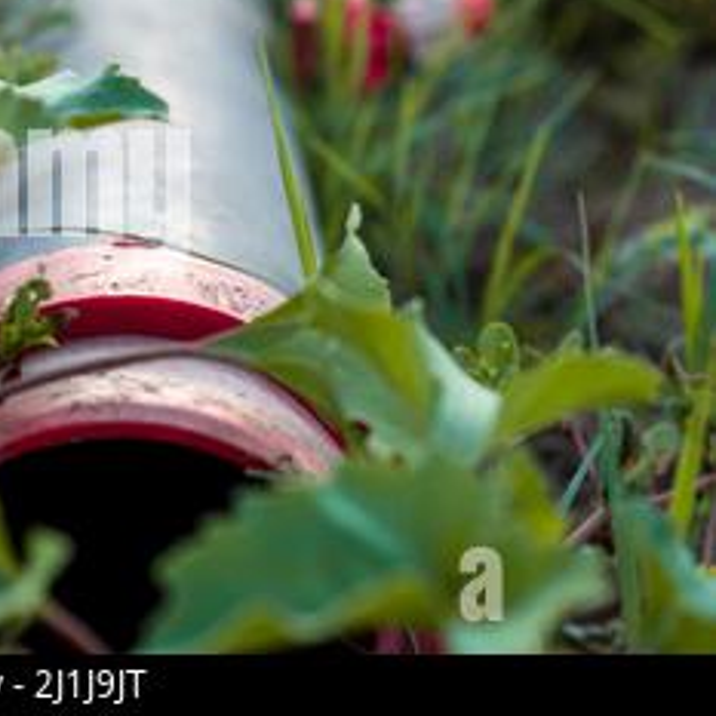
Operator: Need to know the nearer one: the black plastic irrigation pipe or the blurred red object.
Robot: the black plastic irrigation pipe
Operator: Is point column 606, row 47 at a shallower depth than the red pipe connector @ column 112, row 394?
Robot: nope
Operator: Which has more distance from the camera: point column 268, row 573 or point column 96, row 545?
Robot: point column 96, row 545
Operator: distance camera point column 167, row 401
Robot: 82.4 centimeters
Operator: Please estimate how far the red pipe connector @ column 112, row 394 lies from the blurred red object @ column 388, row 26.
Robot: 75.6 centimeters
